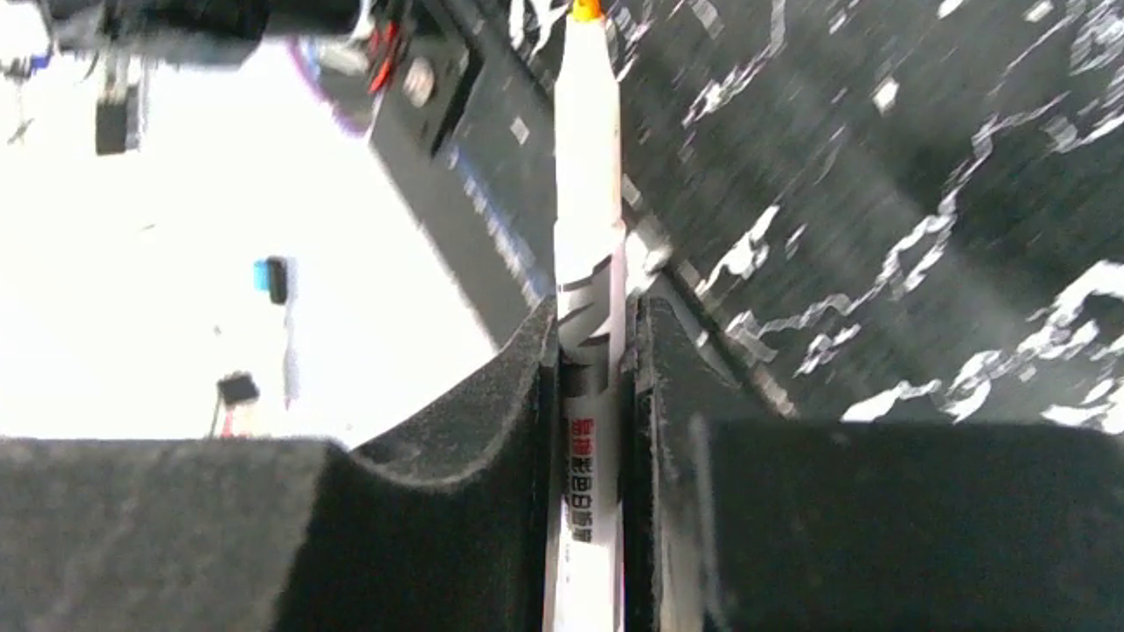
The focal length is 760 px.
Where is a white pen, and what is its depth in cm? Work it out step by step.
Pixel: (589, 115)
Opposite edges: (558, 305), (624, 305)
Span in the image = 624 - 558 = 66 px
Actual span ~ 1.2 cm
Distance = focal length * actual span / span in the image = 760 * 1.2 / 66 = 13.8 cm
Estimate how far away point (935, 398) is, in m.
0.212
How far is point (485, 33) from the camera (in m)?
0.331
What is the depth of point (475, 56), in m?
0.337
